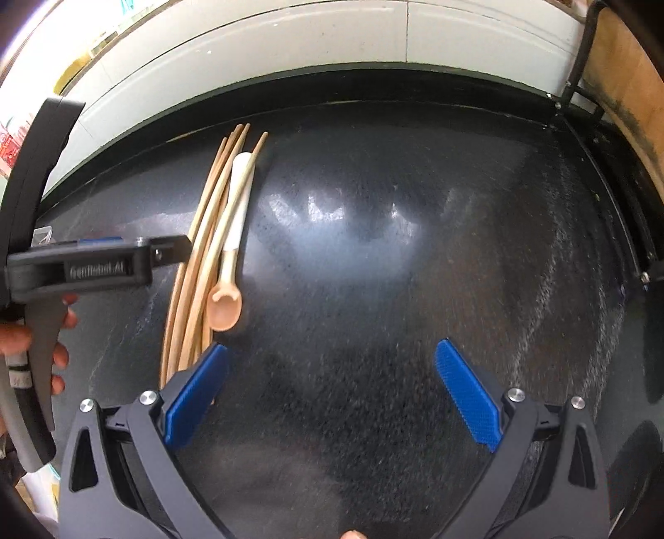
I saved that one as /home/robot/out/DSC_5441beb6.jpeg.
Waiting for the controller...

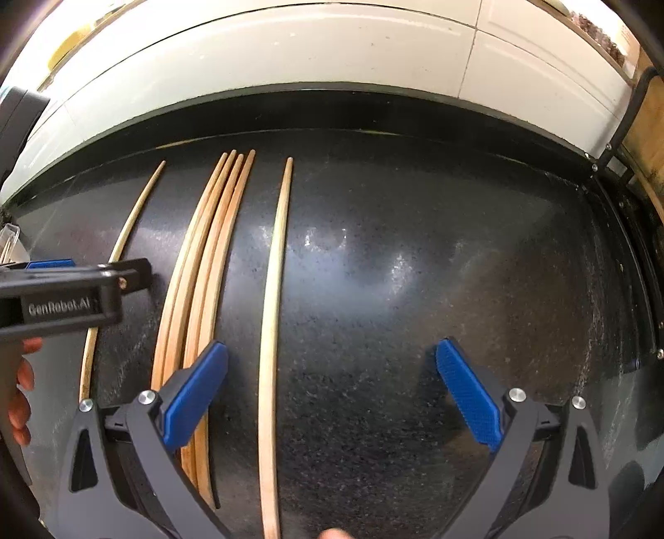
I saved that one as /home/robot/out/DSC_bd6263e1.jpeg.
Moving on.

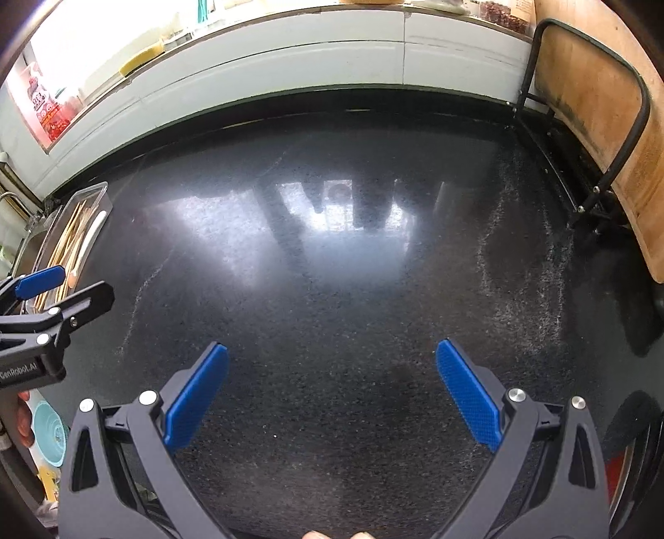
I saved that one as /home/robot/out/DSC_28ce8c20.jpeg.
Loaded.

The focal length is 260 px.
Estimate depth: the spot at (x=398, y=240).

22.8 cm.

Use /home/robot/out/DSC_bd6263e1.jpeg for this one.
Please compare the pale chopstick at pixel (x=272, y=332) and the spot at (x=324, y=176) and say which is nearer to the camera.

The pale chopstick at pixel (x=272, y=332).

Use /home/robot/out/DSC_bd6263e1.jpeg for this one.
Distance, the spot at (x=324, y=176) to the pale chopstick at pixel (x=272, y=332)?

11.8 cm.

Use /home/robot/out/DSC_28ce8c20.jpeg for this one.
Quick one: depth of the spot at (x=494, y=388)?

7.1 cm.

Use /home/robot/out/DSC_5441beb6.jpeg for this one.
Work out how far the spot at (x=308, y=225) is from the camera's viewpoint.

21.9 cm.

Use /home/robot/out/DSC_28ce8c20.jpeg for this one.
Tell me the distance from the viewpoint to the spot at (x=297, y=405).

17.4 cm.

